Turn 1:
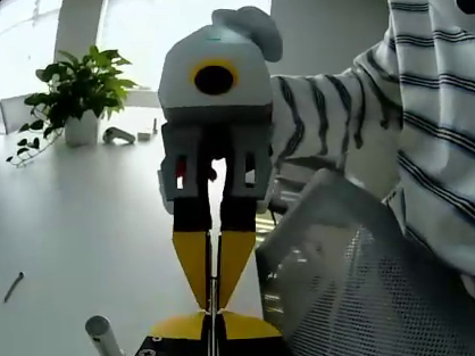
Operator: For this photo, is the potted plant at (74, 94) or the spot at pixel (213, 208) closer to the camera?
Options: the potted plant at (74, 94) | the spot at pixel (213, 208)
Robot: the spot at pixel (213, 208)
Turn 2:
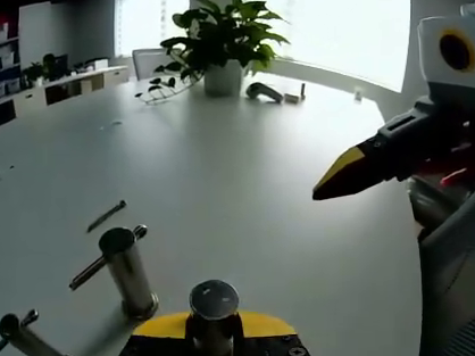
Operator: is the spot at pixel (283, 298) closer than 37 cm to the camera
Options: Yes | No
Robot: Yes
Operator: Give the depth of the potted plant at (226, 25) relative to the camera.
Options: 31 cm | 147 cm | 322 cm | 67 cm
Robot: 67 cm
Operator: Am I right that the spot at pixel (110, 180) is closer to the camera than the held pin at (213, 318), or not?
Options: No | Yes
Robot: No
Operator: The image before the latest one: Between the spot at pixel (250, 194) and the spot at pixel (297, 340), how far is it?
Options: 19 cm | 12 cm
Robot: 19 cm
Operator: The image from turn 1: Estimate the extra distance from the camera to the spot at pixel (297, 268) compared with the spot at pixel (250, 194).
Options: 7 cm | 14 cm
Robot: 14 cm
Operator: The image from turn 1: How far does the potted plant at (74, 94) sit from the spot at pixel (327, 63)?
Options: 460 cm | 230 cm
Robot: 230 cm
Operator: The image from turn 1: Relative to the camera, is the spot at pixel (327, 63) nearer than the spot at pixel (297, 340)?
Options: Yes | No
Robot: No
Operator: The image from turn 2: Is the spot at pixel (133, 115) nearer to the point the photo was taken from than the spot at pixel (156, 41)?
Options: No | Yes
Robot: Yes
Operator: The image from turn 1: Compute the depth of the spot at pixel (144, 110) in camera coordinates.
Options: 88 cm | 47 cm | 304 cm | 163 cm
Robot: 163 cm
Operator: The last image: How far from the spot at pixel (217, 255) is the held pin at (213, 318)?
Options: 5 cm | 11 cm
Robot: 11 cm
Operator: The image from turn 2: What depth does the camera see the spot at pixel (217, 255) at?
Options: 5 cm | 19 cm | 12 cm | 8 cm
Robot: 19 cm
